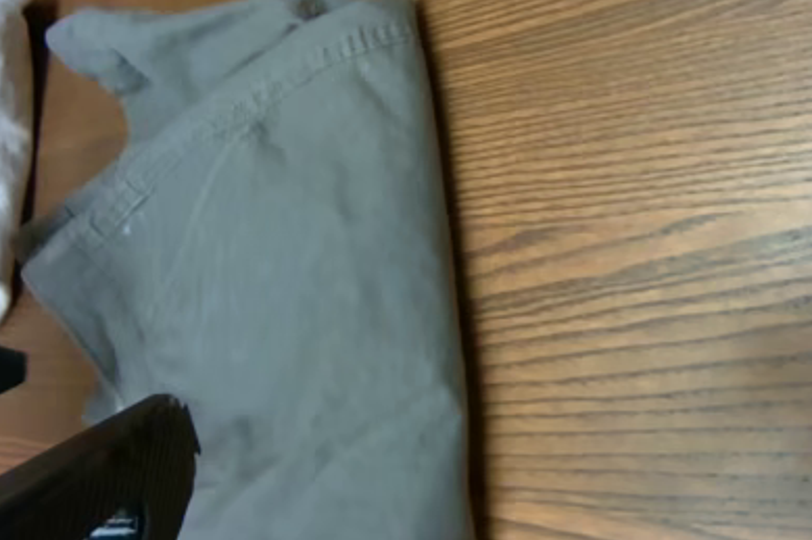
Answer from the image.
how far to the cloth at (239, 265) from the fingertips
[metres]
0.280 m.
